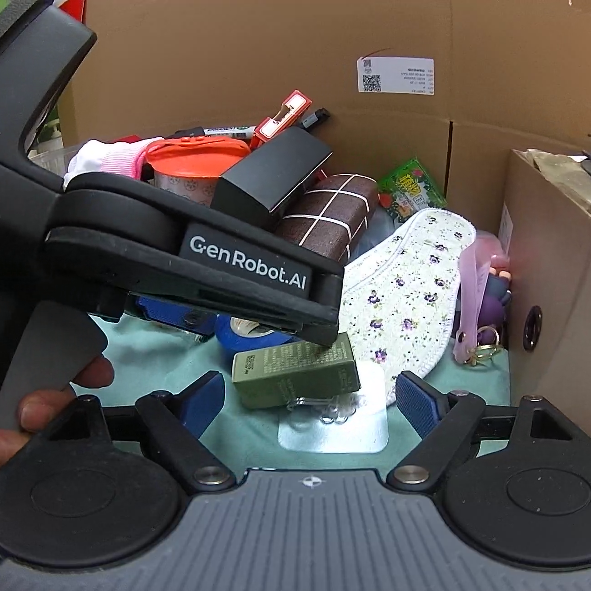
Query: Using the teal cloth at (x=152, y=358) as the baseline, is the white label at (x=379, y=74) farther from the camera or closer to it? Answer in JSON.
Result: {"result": "farther"}
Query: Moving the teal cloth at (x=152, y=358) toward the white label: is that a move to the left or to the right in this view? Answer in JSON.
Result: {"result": "right"}
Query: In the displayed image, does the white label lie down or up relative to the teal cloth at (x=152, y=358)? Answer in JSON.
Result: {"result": "up"}
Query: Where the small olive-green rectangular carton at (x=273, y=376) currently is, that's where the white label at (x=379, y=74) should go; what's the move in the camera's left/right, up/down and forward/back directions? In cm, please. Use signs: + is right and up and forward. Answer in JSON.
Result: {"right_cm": -8.8, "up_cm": -26.6, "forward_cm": -14.2}
